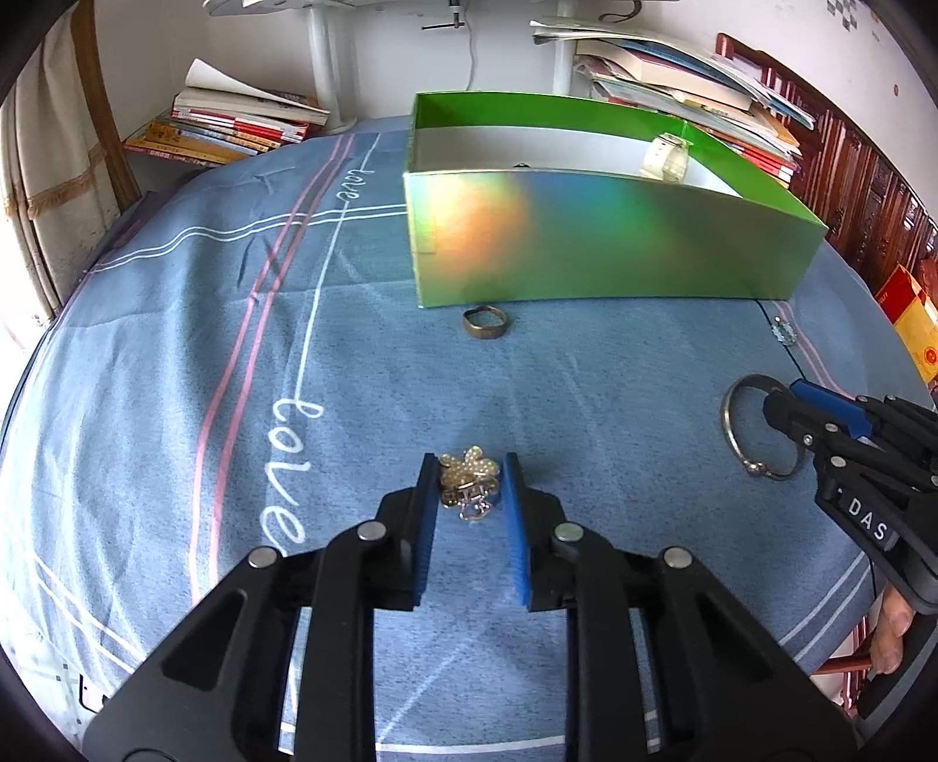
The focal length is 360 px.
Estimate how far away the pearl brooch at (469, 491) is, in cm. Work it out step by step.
Physical size ~ 2.6 cm
Edge pixels: (468, 448), (471, 521)
Apparent size = sqrt((471 - 468)**2 + (521 - 448)**2) = 73 px
Depth = focal length * physical size / apparent size = 360 * 2.6 / 73 = 12.8 cm
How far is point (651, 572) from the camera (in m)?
0.065
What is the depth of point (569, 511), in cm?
12.0
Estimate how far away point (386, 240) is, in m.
0.219
